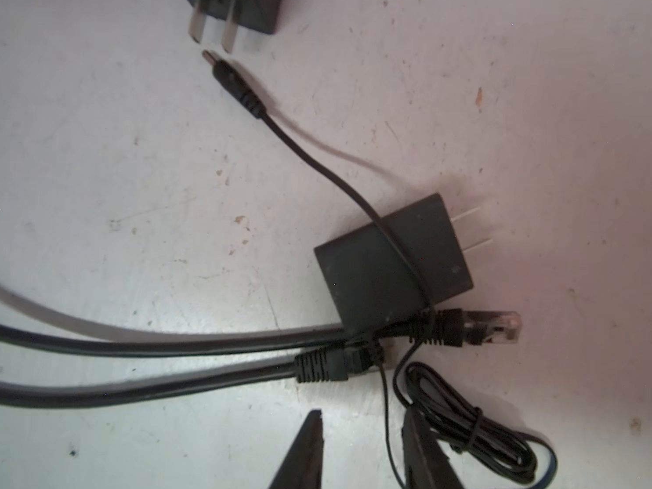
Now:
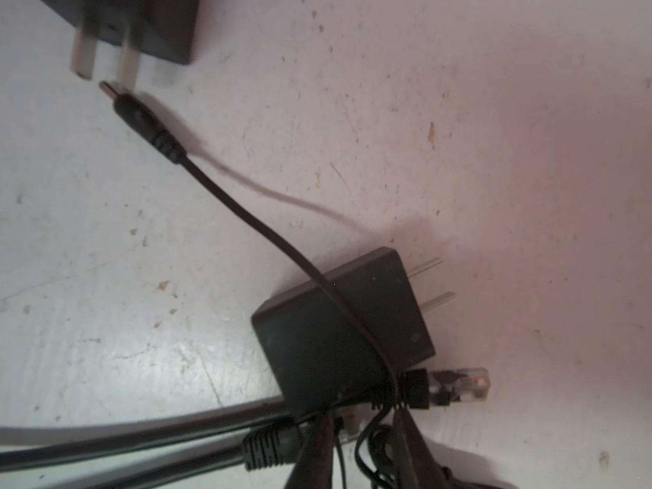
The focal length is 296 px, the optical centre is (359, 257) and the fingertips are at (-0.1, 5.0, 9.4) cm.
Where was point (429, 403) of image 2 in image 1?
[463, 340]
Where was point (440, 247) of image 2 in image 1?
[480, 203]
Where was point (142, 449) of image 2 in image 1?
[213, 354]
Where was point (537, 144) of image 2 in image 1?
[582, 110]
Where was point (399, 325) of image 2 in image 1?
[440, 259]
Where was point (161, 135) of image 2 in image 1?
[248, 94]
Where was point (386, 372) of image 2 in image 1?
[426, 300]
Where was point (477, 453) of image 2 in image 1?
[506, 400]
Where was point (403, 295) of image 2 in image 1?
[446, 233]
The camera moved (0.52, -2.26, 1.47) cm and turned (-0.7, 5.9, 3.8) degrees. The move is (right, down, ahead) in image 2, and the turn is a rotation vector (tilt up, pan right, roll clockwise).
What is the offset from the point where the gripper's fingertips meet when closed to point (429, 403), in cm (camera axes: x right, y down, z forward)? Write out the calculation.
Match in image 1: (463, 340)
Lens distortion: small
Corrected for the turn = (463, 340) rotated by (0.7, -5.9, -3.8) degrees = (434, 328)
Parallax in y = 328 - 403 = -75 px
Pixels from centre = 328 - 257 = 71 px
Depth = (focal length * move down - pixels from centre * move ahead) / parallax = (296 * (-2.26) - 71 * 1.47) / (-75) = (-668.96 - 104.37) / (-75) = -773.33 / (-75) = 10.3 cm
Right of the camera ~ 2.5 cm
Down from the camera ~ 4.8 cm
Offset = (right, down, depth) - fingertips = (2.5, 4.8, 10.3) - (-0.1, 5.0, 9.4) = (2.6, -0.2, 0.9) cm
Between the fingers? maybe
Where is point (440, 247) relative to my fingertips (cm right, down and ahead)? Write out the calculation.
Match in image 1: (480, 203)
Lens distortion: small
Corrected for the turn = (480, 203) rotated by (0.7, -5.9, -3.8) degrees = (442, 195)
Parallax in y = 195 - 247 = -52 px
Pixels from centre = 195 - 257 = -62 px
Depth = (focal length * move down - pixels from centre * move ahead) / parallax = (296 * (-2.26) - (-62) * 1.47) / (-52) = (-668.96 - (-91.14)) / (-52) = -577.82 / (-52) = 11.1 cm
Right of the camera = (x - centre x) * depth / focal length = (440 - 359) * 11.1 / 296 = 3.0 cm
Down from the camera = (y - centre y) * depth / focal length = (247 - 257) * 11.1 / 296 = -0.4 cm
Offset = (right, down, depth) - fingertips = (3.0, -0.4, 11.1) - (-0.1, 5.0, 9.4) = (3.1, -5.4, 1.7) cm
Between the fingers? no
